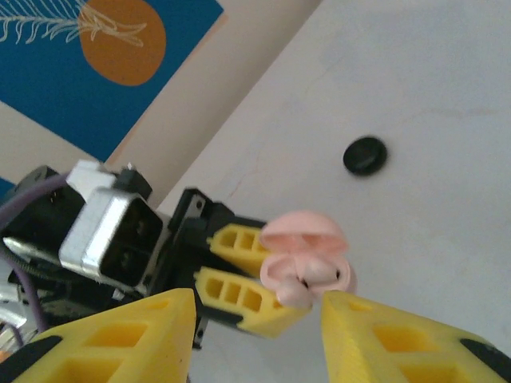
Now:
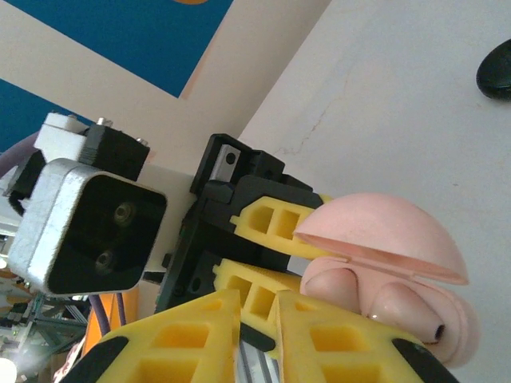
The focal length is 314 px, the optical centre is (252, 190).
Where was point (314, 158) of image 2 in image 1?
hidden
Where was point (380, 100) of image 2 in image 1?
[283, 172]
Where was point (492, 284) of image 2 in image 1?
hidden
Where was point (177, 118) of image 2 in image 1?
hidden
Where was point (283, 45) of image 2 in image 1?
[205, 125]
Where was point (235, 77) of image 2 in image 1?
[161, 148]
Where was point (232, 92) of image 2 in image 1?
[158, 161]
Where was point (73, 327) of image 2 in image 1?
out of view
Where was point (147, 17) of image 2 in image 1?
[83, 90]
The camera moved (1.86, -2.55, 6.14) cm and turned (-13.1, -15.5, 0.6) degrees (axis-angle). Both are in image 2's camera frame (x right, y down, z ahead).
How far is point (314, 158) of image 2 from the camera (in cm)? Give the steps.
In image 1: hidden, so can't triangulate
Depth ≈ 40.2 cm
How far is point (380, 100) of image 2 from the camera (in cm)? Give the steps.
In image 1: (283, 172)
Lens distortion: small
Without the rotation = (283, 172) rotated by (13.1, 15.5, -0.6) degrees = (377, 93)
Shift in y = 93 − 100 = -7 px, too small to triangulate
Depth ≈ 34.5 cm
